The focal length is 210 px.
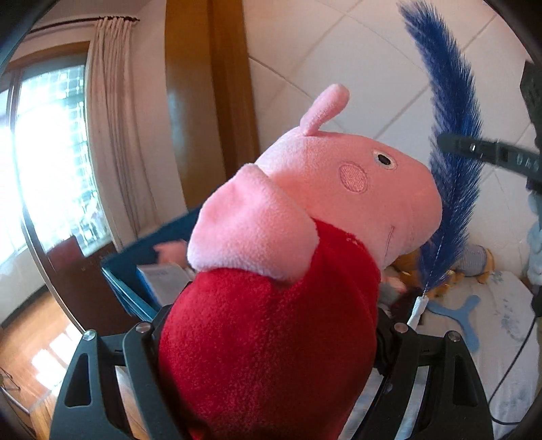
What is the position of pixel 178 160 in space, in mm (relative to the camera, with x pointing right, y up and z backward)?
(-444, 330, -906)

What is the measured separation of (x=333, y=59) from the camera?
1.870ft

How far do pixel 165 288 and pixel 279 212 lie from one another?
0.34 metres

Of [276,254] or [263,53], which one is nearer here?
[276,254]

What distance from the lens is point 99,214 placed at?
1.24m

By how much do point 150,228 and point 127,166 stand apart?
49.0 centimetres

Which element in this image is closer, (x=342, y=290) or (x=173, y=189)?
(x=342, y=290)

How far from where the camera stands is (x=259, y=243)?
63 mm

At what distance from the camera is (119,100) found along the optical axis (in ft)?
3.00

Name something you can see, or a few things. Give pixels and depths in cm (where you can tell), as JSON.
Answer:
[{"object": "blue bin", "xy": [136, 261], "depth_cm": 45.7}, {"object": "desk", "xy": [501, 305]}, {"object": "pig", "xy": [305, 237], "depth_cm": 6.6}]

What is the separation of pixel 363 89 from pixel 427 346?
0.82 metres

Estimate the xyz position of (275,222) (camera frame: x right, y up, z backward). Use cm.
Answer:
(0.2, 0.2, -6.5)

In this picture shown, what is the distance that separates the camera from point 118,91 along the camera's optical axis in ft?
2.89

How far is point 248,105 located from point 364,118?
0.45 meters

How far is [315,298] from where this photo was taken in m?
0.06

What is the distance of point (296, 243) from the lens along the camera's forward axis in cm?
6.5

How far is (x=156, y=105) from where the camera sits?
3.362 ft

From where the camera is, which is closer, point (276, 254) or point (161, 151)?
point (276, 254)
